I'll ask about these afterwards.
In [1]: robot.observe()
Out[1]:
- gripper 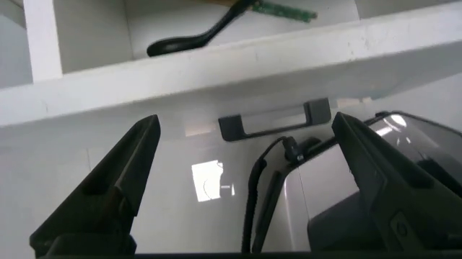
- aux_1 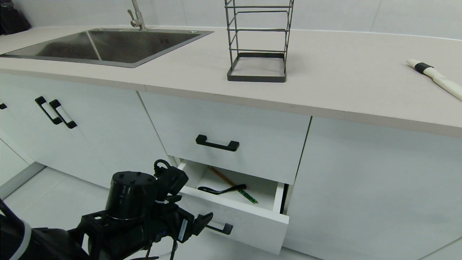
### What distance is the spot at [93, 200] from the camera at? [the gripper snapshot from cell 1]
7.7 cm.

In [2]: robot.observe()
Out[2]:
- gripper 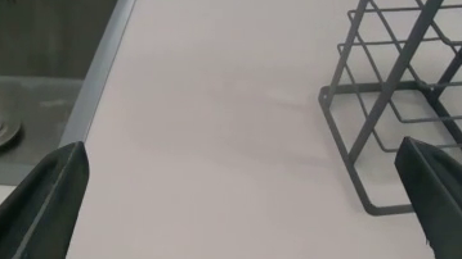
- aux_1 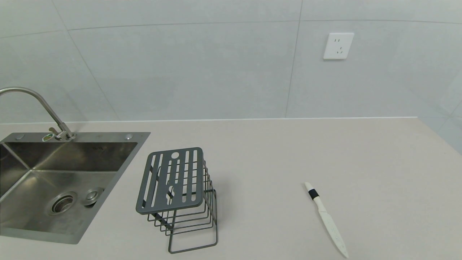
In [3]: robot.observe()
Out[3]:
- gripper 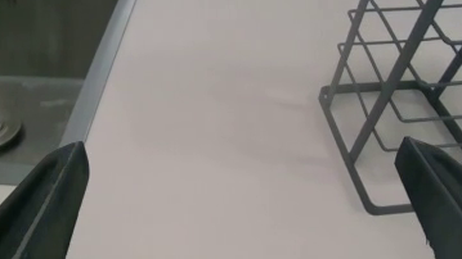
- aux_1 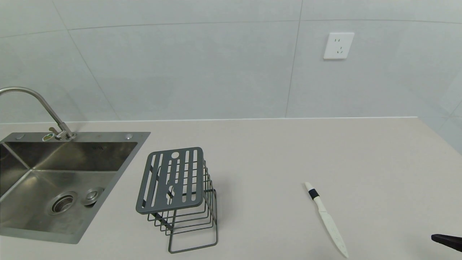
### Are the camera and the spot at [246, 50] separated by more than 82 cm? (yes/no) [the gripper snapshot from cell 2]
No.

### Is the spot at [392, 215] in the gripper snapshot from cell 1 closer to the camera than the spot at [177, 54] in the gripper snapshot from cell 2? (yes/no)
Yes.

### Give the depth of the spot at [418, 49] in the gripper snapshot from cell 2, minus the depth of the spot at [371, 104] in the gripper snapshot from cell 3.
9.0 cm.

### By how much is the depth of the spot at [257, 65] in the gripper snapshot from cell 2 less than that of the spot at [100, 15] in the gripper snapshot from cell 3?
15.5 cm.

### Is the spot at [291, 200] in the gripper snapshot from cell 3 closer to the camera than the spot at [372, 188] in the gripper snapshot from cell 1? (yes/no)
No.

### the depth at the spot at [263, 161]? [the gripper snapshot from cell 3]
34.7 cm.

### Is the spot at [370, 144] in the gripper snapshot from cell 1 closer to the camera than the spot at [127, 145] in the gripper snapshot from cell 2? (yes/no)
Yes.

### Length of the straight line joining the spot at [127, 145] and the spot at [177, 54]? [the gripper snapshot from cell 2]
12.9 cm.

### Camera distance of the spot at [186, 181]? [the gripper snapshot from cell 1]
71.4 cm.

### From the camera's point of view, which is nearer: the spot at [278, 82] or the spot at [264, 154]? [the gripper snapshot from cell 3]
The spot at [264, 154].

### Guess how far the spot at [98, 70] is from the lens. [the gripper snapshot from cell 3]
41.7 cm.

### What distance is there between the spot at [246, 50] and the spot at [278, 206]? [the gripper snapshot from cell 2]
19.3 cm.

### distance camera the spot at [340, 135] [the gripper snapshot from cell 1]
12.2 cm.

